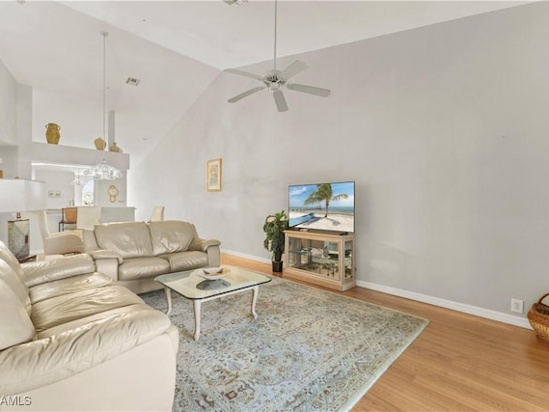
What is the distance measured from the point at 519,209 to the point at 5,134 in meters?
7.67

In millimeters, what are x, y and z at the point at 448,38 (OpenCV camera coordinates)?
(1972, -1907, 3215)

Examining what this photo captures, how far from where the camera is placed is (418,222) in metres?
3.47

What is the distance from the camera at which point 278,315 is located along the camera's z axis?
297cm

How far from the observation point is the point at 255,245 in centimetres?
552

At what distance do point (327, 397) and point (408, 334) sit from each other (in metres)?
1.23

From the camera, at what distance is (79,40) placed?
467cm

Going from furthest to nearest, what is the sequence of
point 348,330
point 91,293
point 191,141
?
point 191,141 → point 348,330 → point 91,293

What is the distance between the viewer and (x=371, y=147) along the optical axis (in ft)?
12.7

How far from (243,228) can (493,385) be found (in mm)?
4419

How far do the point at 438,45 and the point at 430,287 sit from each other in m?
2.83

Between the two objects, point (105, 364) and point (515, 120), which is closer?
point (105, 364)

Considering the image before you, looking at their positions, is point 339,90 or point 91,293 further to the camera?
point 339,90

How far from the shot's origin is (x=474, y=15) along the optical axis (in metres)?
3.03

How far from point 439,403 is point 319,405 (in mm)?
744

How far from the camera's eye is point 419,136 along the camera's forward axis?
345 centimetres

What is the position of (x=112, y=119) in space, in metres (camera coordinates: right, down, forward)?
(-4.03, -2.16, 6.99)

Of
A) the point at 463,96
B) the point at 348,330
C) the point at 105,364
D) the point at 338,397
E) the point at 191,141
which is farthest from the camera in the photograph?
the point at 191,141

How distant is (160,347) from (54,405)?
1.45 ft

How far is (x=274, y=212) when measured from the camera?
16.9 feet

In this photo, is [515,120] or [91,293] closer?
[91,293]

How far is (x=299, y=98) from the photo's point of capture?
15.4ft

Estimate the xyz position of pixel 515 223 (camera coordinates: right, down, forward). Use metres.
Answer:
(2.41, 0.17, 2.84)
